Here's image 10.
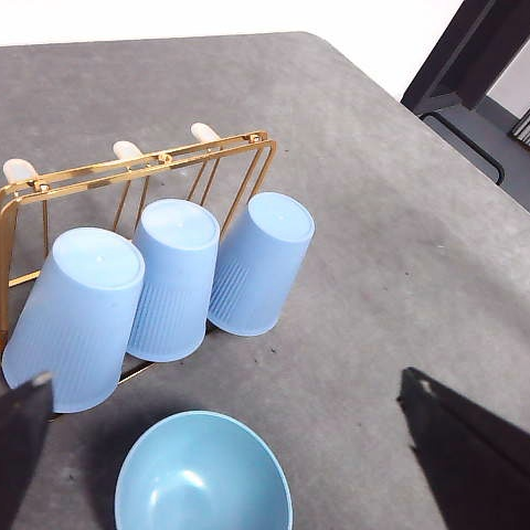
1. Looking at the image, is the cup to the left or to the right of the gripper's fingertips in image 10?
left
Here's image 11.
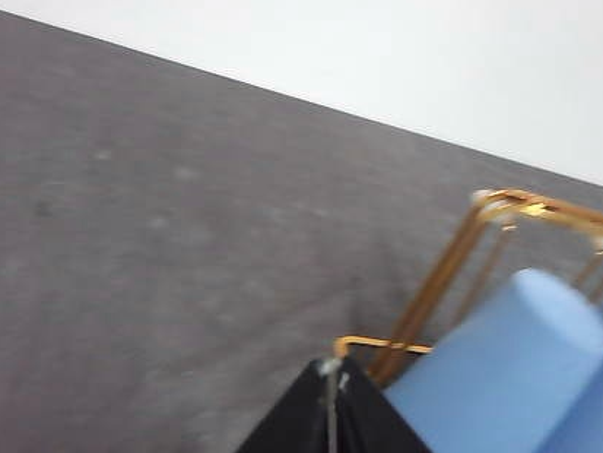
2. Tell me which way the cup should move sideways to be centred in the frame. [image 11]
left
